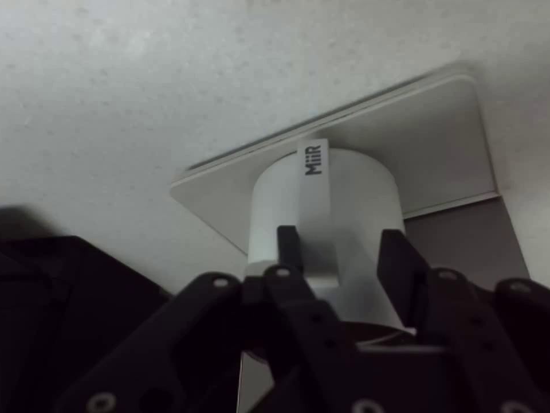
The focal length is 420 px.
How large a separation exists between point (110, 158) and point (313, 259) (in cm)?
16.9

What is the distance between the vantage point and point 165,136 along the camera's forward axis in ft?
0.830

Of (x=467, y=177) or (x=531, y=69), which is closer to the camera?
(x=531, y=69)

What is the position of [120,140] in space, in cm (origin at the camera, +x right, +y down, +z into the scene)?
(-9.6, -4.1, 25.7)

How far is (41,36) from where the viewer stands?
203mm

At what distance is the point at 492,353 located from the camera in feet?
0.286

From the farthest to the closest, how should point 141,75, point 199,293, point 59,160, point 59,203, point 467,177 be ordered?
point 59,203 > point 59,160 > point 467,177 > point 141,75 > point 199,293

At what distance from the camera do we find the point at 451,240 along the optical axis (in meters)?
0.253

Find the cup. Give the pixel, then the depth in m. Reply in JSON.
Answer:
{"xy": [365, 194], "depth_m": 0.203}

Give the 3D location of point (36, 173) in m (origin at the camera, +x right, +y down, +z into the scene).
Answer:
(-0.165, -0.023, 0.287)

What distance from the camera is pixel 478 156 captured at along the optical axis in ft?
0.749

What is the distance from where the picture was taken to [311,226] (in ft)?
0.573

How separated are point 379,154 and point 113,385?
0.184 m

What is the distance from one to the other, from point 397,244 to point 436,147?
93 mm

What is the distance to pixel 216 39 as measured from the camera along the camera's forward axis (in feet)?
0.658

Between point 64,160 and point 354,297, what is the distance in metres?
0.212

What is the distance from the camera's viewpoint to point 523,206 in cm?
29.6

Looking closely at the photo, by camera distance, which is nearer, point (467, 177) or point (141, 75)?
point (141, 75)
